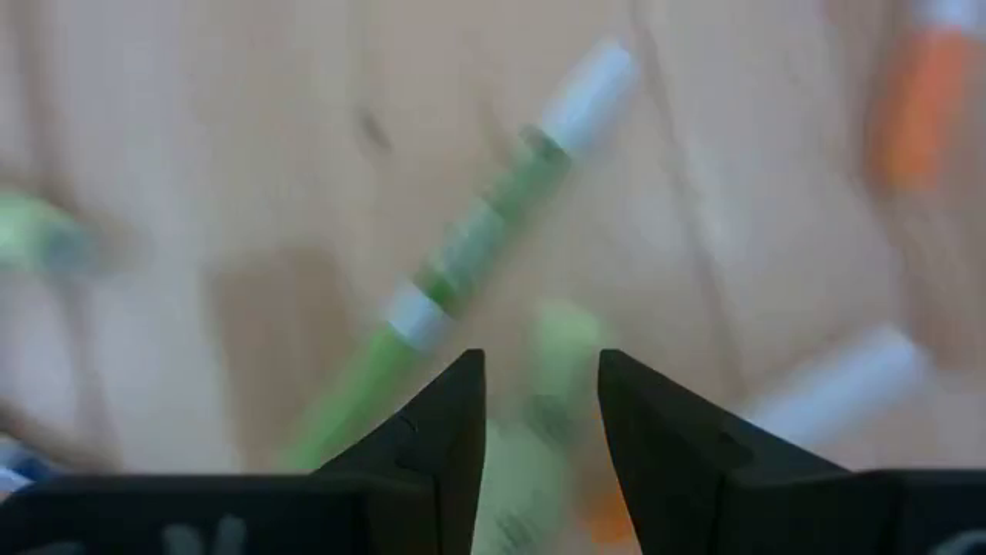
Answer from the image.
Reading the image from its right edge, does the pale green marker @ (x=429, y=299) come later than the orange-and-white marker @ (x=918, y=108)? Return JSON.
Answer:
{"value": "yes"}
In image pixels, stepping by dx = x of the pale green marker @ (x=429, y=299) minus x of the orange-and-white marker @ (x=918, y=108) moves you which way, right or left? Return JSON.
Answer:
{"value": "left"}
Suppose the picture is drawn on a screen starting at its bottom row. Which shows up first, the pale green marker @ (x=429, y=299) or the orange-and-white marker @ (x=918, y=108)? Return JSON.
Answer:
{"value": "the pale green marker"}
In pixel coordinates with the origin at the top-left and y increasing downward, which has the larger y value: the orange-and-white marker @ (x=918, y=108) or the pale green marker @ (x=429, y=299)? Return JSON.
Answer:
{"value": "the pale green marker"}
